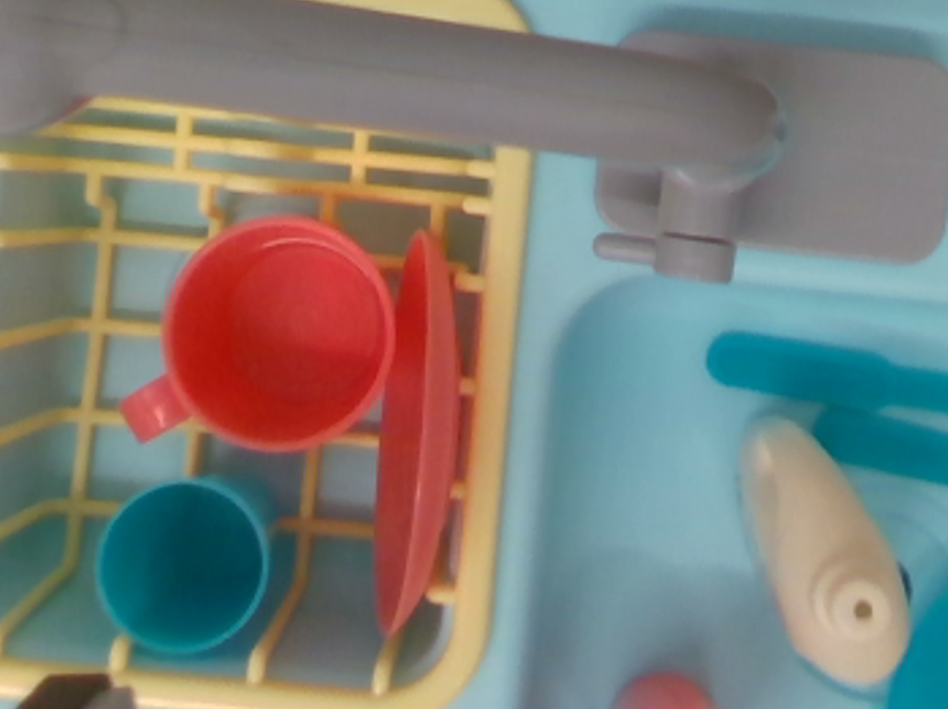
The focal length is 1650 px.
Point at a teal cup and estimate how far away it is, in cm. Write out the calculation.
Pixel: (185, 566)
Opposite edges: (123, 504), (244, 624)
Span in the image = √((244 − 123)² + (624 − 504)²) = 170 px
Actual span ≈ 4.2 cm
Depth = focal length × actual span ÷ span in the image = 1650 × 4.2 ÷ 170 = 40.8 cm
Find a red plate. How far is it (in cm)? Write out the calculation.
Pixel: (415, 423)
Opposite edges: (406, 622), (433, 236)
Span in the image = √((433 − 406)² + (622 − 236)²) = 387 px
Actual span ≈ 9.0 cm
Depth = focal length × actual span ÷ span in the image = 1650 × 9.0 ÷ 387 = 38.4 cm
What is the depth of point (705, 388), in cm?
46.9
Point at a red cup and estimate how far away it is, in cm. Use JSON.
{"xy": [274, 336], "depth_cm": 45.8}
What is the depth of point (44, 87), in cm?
22.0
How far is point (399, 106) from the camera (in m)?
0.23
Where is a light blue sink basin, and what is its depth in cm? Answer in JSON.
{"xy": [632, 409], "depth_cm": 46.8}
